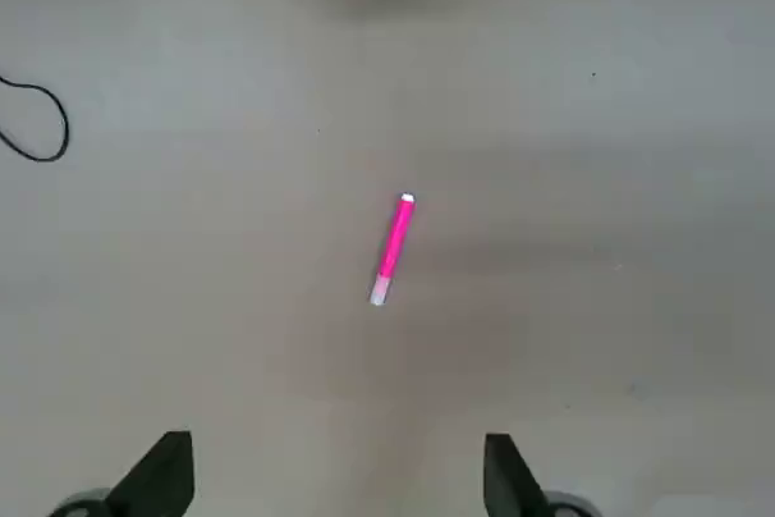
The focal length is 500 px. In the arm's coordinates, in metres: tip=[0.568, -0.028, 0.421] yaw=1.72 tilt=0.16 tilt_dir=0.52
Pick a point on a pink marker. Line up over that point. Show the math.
Pink marker: at (404, 214)
Going straight down, the gripper lands at: (344, 222)
Gap right in the picture ≈ 0.067 m
Gap up in the picture ≈ 0.010 m
Picture right, in the arm's axes = (cos(yaw), sin(yaw)) = (cos(1.72), sin(1.72)) = (-0.149, 0.989)
Picture up, in the arm's axes = (-sin(yaw), cos(yaw)) = (-0.989, -0.149)
Move = gap right · picture right + gap up · picture up = 0.067 · (-0.149, 0.989) + 0.010 · (-0.989, -0.149) = (-0.020, 0.065) m
New position = tip + move = (0.568, -0.028) + (-0.020, 0.065) = (0.548, 0.037) m
Length of the move = √((-0.020)² + 0.065²) = 0.068 m
Lined up to begin with (within 0.02 m)? 0.068 ≥ 0.02, so no
